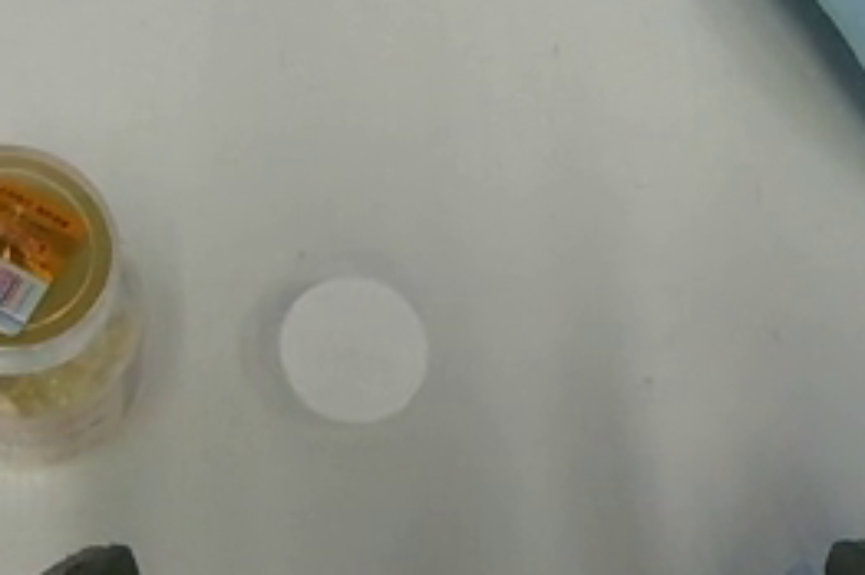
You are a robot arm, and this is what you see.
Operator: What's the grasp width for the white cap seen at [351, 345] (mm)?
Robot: about 39 millimetres
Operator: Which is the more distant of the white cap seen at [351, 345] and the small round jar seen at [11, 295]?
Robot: the white cap
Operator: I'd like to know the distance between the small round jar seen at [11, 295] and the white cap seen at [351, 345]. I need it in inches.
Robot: about 4.8 inches
